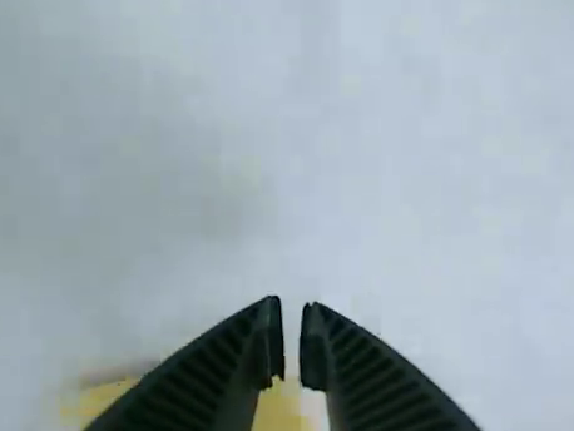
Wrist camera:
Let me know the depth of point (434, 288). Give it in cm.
14.7 centimeters
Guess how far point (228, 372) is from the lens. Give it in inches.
4.0 inches
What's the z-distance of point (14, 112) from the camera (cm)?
13.9 centimeters
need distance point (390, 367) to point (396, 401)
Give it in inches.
0.3 inches
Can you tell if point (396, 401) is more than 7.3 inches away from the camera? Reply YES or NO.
NO
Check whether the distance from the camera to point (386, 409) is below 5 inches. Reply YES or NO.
YES
